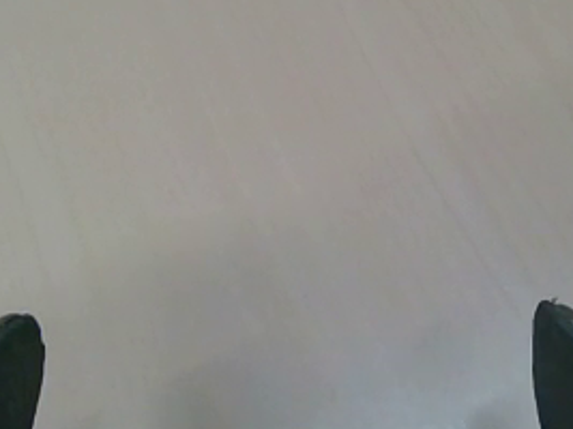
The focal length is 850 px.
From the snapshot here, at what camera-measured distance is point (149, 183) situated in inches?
8.71

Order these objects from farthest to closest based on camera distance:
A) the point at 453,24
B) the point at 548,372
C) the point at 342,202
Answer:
the point at 453,24 > the point at 342,202 > the point at 548,372

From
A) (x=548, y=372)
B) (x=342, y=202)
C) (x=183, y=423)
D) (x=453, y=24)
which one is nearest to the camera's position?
(x=548, y=372)

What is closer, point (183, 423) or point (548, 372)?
point (548, 372)

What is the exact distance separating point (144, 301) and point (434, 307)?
0.07m

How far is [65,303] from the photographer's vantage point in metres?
0.21

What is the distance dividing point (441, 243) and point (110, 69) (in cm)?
10.4

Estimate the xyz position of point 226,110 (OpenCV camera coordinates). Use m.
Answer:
(-0.016, -0.028, 0.229)

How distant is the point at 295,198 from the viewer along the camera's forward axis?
8.49 inches

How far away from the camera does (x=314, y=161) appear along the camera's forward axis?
8.67 inches

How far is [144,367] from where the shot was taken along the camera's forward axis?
0.654ft

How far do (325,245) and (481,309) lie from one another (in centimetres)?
4.1

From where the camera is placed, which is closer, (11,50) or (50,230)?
(50,230)

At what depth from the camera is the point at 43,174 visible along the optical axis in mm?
225

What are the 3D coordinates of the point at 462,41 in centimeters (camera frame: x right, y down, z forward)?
(4.9, -4.8, 23.3)

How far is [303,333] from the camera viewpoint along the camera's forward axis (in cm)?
20.0

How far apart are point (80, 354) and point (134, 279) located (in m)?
0.02

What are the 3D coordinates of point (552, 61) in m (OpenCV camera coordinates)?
(0.072, -0.042, 0.228)

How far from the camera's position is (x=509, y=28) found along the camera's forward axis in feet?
0.77

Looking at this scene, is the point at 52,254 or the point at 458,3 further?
the point at 458,3

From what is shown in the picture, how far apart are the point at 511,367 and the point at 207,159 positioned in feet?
0.30

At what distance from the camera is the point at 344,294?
203 millimetres

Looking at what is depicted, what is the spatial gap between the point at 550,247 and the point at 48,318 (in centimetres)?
12.3
